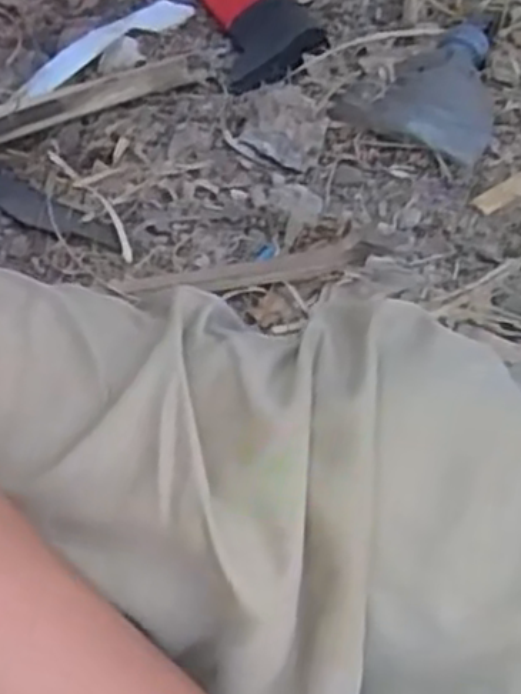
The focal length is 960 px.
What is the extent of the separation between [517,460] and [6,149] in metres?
0.460

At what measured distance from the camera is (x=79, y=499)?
32.0 cm

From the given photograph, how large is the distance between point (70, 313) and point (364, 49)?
405 mm

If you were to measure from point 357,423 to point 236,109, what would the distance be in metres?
0.397

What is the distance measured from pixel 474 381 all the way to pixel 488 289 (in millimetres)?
212

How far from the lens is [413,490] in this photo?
0.330 metres

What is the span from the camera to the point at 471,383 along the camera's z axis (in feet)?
1.135

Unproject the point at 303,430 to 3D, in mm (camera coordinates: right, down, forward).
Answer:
(14, 27, 317)

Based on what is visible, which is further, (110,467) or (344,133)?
(344,133)

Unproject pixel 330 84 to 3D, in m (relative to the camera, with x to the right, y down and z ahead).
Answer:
(0.049, -0.184, 0.666)

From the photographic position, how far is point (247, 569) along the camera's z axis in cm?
30.9

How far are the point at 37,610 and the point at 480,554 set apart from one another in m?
0.145

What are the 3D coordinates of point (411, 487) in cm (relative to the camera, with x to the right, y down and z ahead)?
(5.2, 4.8, 33.0)

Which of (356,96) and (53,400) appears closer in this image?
(53,400)

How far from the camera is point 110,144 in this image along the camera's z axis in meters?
0.667

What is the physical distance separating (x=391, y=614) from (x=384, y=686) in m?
0.030

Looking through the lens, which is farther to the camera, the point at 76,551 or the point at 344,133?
the point at 344,133

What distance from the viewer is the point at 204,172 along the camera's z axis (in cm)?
63.4

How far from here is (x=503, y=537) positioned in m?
0.326

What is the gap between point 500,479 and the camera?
1.084 ft

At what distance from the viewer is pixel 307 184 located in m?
0.630
